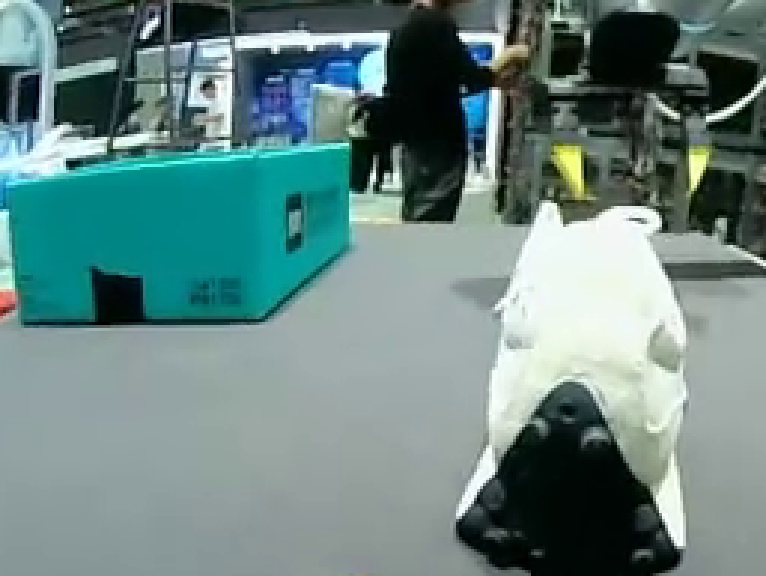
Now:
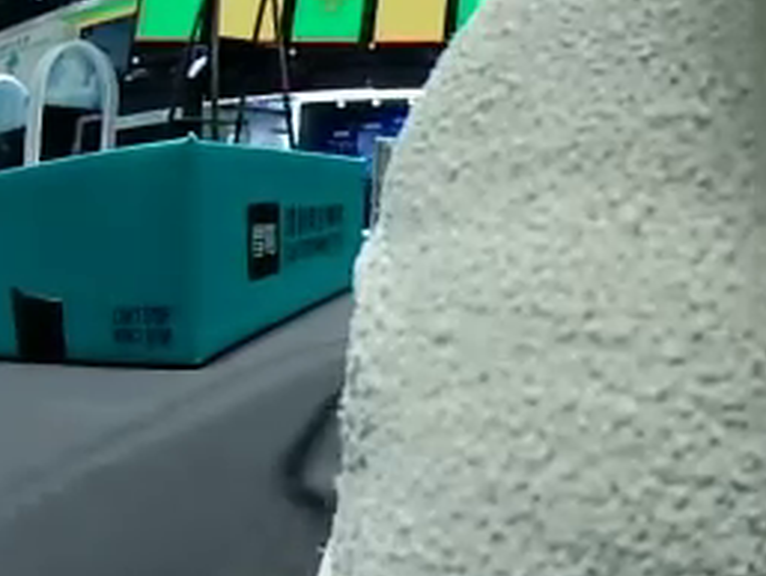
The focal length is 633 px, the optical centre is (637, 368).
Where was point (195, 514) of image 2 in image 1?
[326, 409]
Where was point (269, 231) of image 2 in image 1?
[298, 215]
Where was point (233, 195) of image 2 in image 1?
[279, 189]
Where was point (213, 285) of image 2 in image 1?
[268, 259]
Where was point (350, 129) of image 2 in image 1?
[283, 75]
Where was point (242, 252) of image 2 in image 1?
[283, 232]
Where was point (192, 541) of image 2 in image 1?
[334, 422]
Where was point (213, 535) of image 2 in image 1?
[345, 418]
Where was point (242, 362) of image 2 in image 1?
[292, 315]
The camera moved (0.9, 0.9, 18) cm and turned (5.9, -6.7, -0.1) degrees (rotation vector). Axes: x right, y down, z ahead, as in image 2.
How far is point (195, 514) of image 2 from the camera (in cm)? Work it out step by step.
Same point in image 1: (326, 409)
Lens distortion: too large to triangulate
Depth: about 17.3 cm
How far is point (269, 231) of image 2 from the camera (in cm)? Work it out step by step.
Same point in image 1: (298, 215)
Lens distortion: too large to triangulate
Depth: about 41.2 cm
